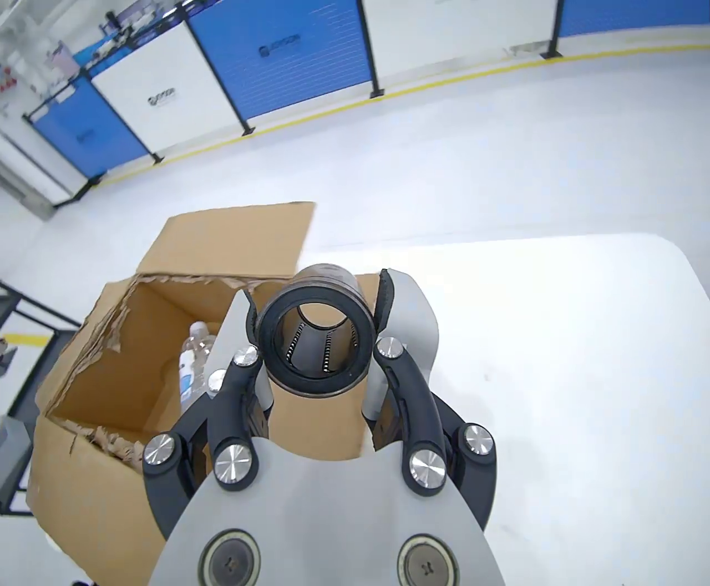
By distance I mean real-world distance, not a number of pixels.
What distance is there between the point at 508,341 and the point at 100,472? 50 cm
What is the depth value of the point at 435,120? 188 cm
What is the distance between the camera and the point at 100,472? 26 cm
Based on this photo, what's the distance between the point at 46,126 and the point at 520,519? 492 cm
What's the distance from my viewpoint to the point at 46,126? 288 cm
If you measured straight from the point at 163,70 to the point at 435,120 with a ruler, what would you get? 255 cm
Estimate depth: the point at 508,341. 35 cm
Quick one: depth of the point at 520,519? 26 cm
